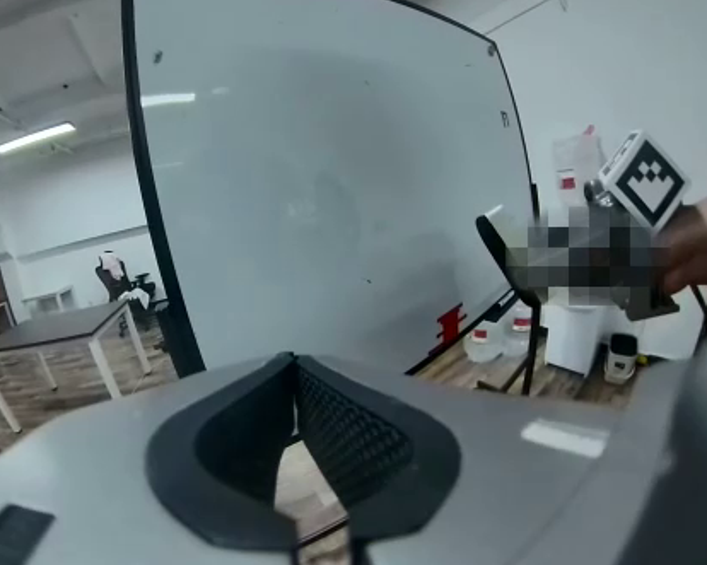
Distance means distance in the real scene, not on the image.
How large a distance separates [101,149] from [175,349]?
493.4 cm

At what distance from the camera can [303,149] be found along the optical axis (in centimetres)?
36.9

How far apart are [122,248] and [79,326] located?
9.246 feet

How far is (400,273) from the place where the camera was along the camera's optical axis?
1.771ft

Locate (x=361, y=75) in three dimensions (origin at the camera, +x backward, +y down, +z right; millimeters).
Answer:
(-409, -394, 36)

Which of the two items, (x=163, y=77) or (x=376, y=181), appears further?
(x=376, y=181)

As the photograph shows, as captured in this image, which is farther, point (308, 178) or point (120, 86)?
point (120, 86)

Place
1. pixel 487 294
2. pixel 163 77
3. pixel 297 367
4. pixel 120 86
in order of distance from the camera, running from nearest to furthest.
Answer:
1. pixel 297 367
2. pixel 163 77
3. pixel 487 294
4. pixel 120 86

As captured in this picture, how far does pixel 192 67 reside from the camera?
0.24m

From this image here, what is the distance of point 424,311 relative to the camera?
0.61 metres

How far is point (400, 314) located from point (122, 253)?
4.58m

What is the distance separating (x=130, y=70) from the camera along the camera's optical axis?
0.617 ft

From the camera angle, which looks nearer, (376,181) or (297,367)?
(297,367)

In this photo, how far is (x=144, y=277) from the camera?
3.28 metres

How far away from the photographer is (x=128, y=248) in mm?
3154

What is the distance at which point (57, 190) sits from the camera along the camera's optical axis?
2.26 meters

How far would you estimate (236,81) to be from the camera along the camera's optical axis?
0.28 metres

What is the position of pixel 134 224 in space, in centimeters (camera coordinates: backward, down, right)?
(-315.8, -82.9, -355.1)

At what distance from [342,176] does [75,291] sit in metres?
5.01

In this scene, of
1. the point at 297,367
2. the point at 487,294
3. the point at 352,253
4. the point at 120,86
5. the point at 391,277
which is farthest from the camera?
the point at 120,86

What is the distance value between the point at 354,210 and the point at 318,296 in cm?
16.2

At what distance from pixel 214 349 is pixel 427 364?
497mm

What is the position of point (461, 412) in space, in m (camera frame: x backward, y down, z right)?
(-0.075, 0.038, 0.032)
